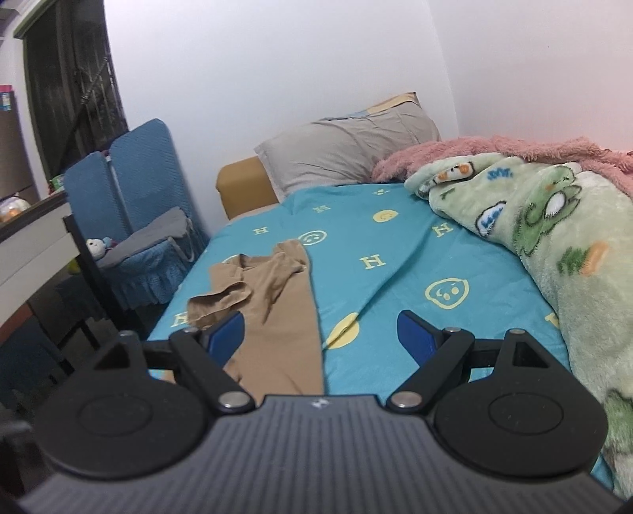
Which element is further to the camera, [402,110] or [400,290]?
[402,110]

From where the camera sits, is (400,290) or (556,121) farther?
(556,121)

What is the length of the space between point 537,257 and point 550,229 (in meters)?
0.044

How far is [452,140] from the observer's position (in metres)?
0.717

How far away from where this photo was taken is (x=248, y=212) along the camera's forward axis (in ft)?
3.695

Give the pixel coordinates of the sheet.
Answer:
[396, 261]

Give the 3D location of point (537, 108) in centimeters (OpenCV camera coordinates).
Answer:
(62.3, -39.8, 60.4)

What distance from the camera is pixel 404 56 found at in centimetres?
103.2

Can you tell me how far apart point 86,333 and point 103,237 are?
0.504 m

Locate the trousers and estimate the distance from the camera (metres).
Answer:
(277, 312), 0.433 metres

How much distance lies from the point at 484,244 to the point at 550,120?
0.478 metres

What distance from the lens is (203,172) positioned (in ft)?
4.051

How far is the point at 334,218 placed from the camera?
78.7cm

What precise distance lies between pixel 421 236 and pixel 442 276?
5.06 inches

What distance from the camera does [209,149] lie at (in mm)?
1191

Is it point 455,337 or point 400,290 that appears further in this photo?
point 400,290

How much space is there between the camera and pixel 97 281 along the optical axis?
69.5 centimetres

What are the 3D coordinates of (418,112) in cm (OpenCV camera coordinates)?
(38.2, -52.5, 102.7)

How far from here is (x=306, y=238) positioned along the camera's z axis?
28.06 inches
